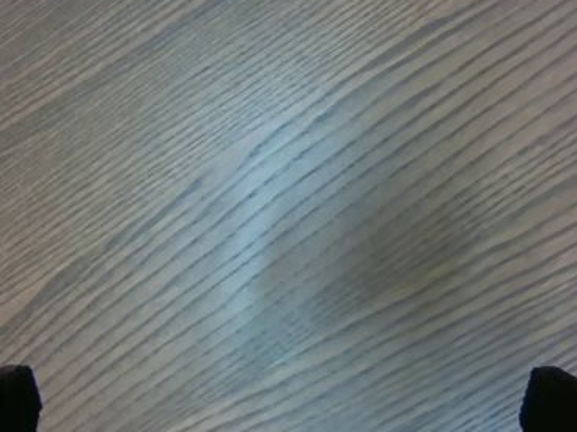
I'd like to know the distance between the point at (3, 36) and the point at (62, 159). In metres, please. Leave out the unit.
0.087
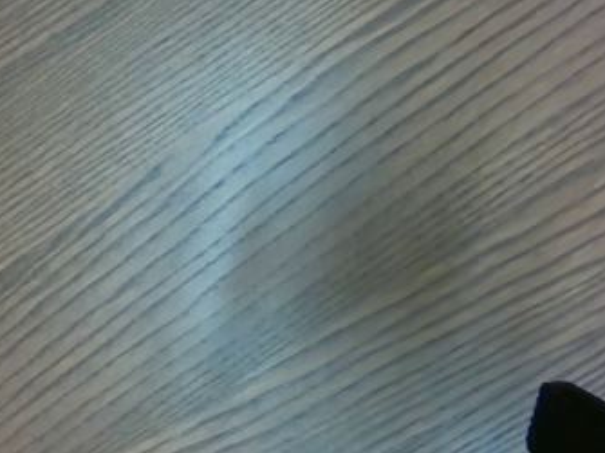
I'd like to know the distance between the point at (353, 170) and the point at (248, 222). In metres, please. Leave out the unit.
0.060
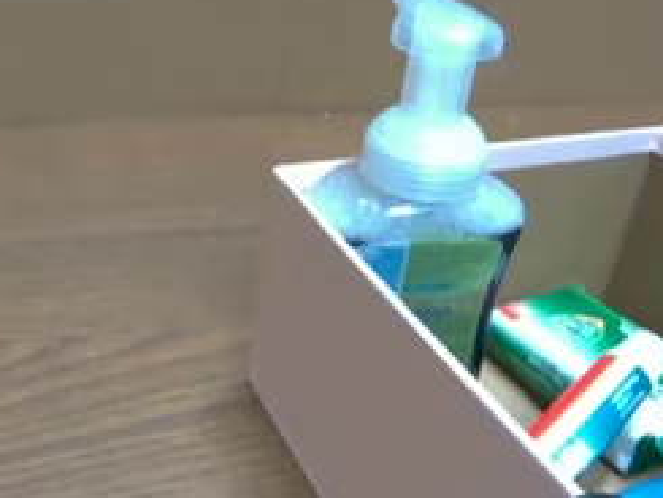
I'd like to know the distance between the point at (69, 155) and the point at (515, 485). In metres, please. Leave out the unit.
0.402
